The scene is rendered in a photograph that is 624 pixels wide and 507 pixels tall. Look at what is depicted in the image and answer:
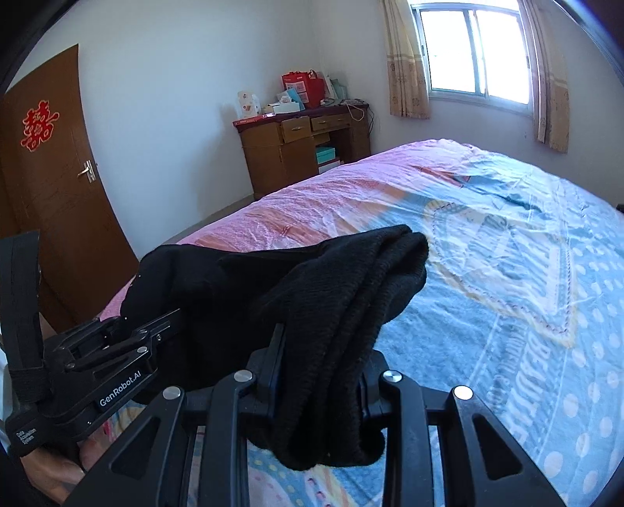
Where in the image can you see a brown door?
(59,176)

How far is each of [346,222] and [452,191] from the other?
0.293 metres

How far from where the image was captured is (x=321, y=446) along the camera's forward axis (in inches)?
2.73

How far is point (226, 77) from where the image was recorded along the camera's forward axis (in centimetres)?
142.0

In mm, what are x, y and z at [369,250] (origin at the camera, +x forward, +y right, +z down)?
(100, 24, -8)

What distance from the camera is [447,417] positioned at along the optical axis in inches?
2.31

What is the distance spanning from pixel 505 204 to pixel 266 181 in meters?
1.750

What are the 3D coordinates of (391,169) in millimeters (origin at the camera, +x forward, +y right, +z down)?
(562, 202, -259)

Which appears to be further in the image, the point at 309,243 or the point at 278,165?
the point at 278,165

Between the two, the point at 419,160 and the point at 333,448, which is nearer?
the point at 333,448

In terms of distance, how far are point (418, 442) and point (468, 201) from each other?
522mm

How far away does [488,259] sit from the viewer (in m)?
0.290

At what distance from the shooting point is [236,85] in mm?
1508

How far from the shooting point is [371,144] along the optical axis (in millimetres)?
2128

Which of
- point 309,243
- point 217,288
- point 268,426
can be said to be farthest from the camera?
point 309,243

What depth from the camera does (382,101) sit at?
5.858 feet

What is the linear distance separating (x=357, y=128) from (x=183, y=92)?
1.540 meters

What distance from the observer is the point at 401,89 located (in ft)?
4.964

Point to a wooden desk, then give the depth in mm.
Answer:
(300, 148), 1605 mm
